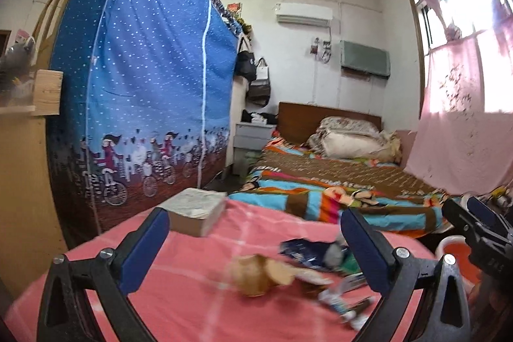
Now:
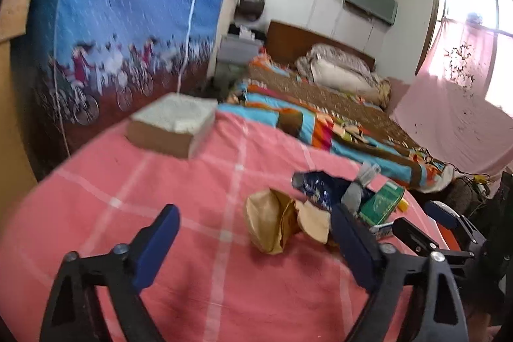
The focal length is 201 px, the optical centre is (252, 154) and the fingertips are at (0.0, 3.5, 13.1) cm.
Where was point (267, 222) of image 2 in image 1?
[252, 276]
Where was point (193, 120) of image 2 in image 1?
[204, 208]
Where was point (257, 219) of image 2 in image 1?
[243, 273]
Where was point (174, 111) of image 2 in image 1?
[190, 202]
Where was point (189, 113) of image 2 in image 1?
[202, 203]
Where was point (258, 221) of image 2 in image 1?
[244, 274]
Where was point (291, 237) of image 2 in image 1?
[273, 287]
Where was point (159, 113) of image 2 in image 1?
[178, 204]
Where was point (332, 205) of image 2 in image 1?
[314, 264]
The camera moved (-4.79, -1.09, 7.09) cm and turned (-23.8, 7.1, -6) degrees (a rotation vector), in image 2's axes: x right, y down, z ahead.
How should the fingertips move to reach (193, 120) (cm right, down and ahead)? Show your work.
In image 1: (204, 208)
Lens distortion: small
Without the rotation = (204, 208) rotated by (23.8, -7.1, 6) degrees = (176, 117)
Parallax in x = 176 − 193 = -17 px
Pixels from centre = 176 − 252 = -76 px
Depth = (focal length × move right − pixels from centre × move ahead) ÷ parallax = (201 × (-4.79) − (-76) × 7.09) ÷ (-17) = (-962.79 − (-538.84)) ÷ (-17) = -423.95 ÷ (-17) = 24.9 cm
Right of the camera ≈ -7.7 cm
Down from the camera ≈ -4.3 cm
From the fingertips = (right, down, depth) − fingertips = (-7.7, -4.3, 24.9) − (0.0, 3.5, 13.1) = (-7.7, -7.8, 11.8) cm
Between the fingers? no
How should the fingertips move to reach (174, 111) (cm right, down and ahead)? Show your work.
In image 1: (190, 202)
Lens distortion: small
Without the rotation = (190, 202) rotated by (23.8, -7.1, 6) degrees = (161, 109)
Parallax in x = 161 − 174 = -13 px
Pixels from centre = 161 − 252 = -91 px
Depth = (focal length × move right − pixels from centre × move ahead) ÷ parallax = (201 × (-4.79) − (-91) × 7.09) ÷ (-13) = (-962.79 − (-645.19)) ÷ (-13) = -317.6 ÷ (-13) = 24.4 cm
Right of the camera ≈ -10.2 cm
Down from the camera ≈ -5.5 cm
From the fingertips = (right, down, depth) − fingertips = (-10.2, -5.5, 24.4) − (0.0, 3.5, 13.1) = (-10.2, -9.0, 11.3) cm
Between the fingers? no
